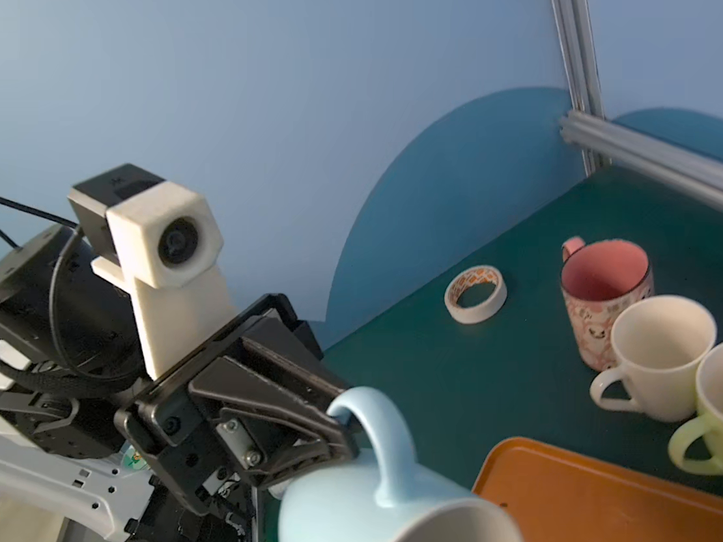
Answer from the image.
> Which of the white cup at pixel (663,335) or the tape roll at pixel (481,275) would a ball rolled straight from the camera at constant speed hit first, if aimed at each in turn?
the white cup
> If the wrist camera were aimed at the pink mug at pixel (606,272), which way should it pan to aim at the tape roll at pixel (481,275), right or left?
left
> To drag the tape roll at pixel (481,275) toward the centre of the photo, which way should it be pulled, left or right?
left
